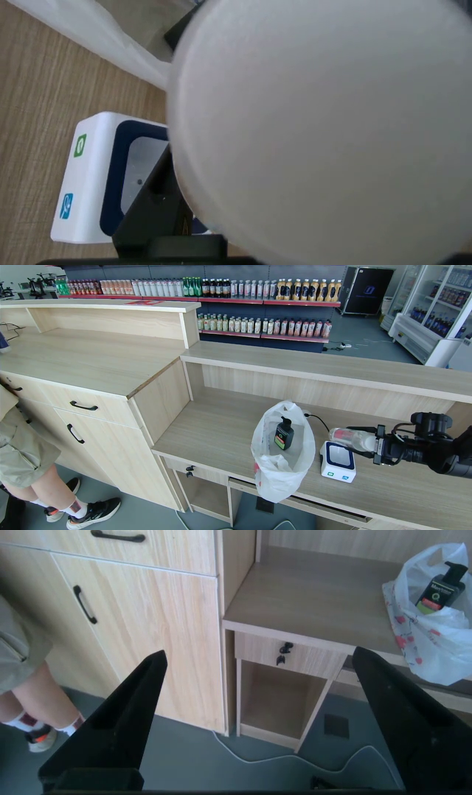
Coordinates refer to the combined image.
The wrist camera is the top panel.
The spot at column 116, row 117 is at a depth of 18 cm.
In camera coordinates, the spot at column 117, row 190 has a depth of 17 cm.
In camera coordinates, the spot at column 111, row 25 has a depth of 21 cm.
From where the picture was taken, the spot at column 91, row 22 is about 20 cm away.
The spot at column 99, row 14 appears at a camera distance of 21 cm.
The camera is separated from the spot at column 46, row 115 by 18 cm.
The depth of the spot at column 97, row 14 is 21 cm.
